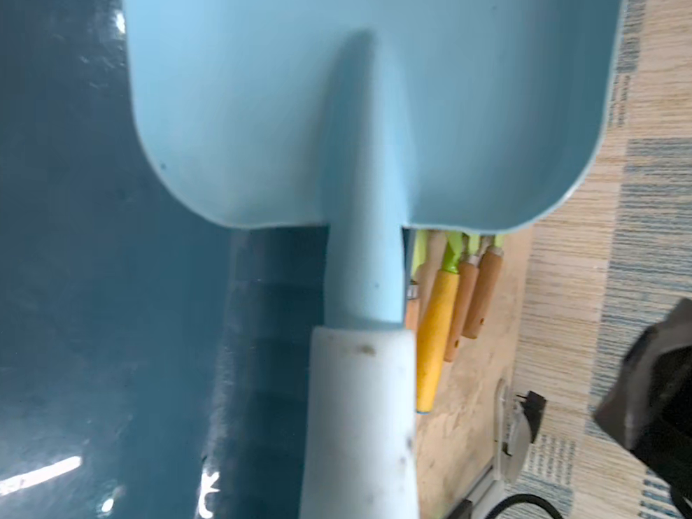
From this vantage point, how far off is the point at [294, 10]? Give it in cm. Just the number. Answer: 7.7
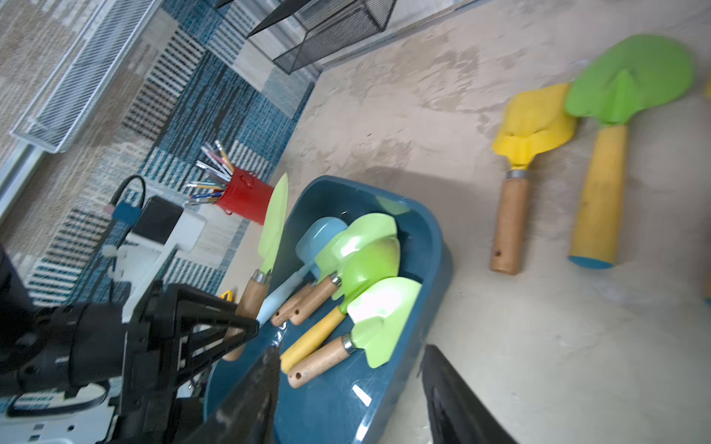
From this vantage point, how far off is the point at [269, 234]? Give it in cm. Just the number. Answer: 29.1
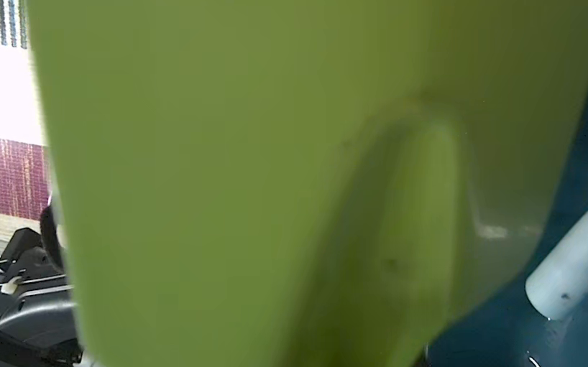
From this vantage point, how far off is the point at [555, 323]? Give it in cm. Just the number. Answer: 30.3
